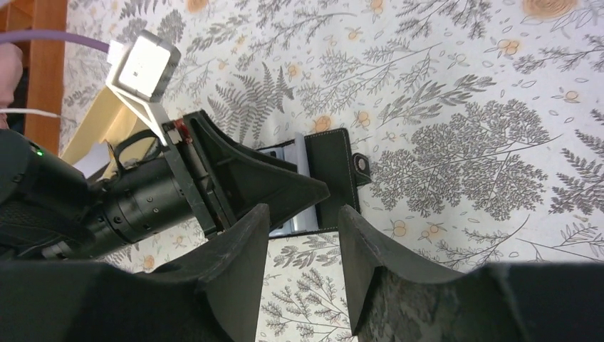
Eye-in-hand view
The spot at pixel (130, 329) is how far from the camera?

4.0 centimeters.

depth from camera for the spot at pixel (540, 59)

26.5 centimeters.

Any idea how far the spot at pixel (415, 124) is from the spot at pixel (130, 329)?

29.6 centimeters.

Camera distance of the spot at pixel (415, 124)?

29.7 centimeters.

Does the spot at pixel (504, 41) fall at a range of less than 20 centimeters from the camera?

No.

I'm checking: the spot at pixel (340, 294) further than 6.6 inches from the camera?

Yes.

